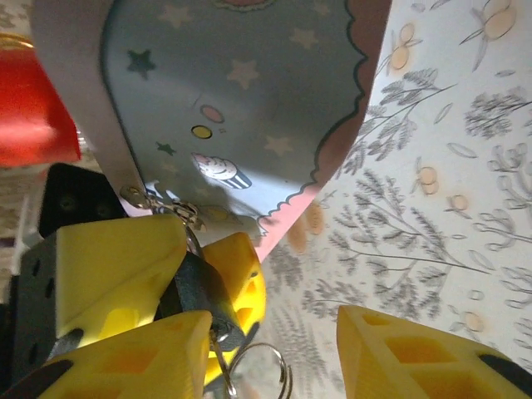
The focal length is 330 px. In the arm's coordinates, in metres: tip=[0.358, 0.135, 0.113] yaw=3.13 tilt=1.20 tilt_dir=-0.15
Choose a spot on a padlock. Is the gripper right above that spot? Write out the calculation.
Padlock: pixel (196, 288)
Where the gripper would land: (506, 257)
Offset right in the picture ≈ -0.016 m
Offset up in the picture ≈ 0.007 m, ignoring height (the point only appears below the landing spot because of the viewpoint)
Picture right, in the arm's axes = (cos(yaw), sin(yaw)) = (cos(3.13), sin(3.13)) = (-1.000, 0.012)
Picture up, in the arm's axes = (-sin(yaw), cos(yaw)) = (-0.012, -1.000)
Move = offset right * picture right + offset up * picture up = -0.016 * (-1.000, 0.012) + 0.007 * (-0.012, -1.000) = (0.016, -0.007) m
Target = tip + move = (0.358, 0.135) + (0.016, -0.007) = (0.374, 0.128) m
Length of the move = sqrt(0.016^2 + (-0.007)^2) = 0.017 m
Lined up (within 0.02 m)? 0.017 < 0.02, so yes
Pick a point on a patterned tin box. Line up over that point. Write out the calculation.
Patterned tin box: pixel (249, 100)
Where the gripper would land: (506, 257)
Offset right in the picture ≈ 0.000 m
Offset up in the picture ≈ 0.062 m
Picture right, in the arm's axes = (cos(yaw), sin(yaw)) = (cos(3.13), sin(3.13)) = (-1.000, 0.012)
Picture up, in the arm's axes = (-sin(yaw), cos(yaw)) = (-0.012, -1.000)
Move = offset right * picture right + offset up * picture up = 0.000 * (-1.000, 0.012) + 0.062 * (-0.012, -1.000) = (-0.001, -0.062) m
Target = tip + move = (0.358, 0.135) + (-0.001, -0.062) = (0.357, 0.073) m
Length of the move = sqrt((-0.001)^2 + (-0.062)^2) = 0.062 m
Already lined up (within 0.02 m)? 0.062 >= 0.02, so no
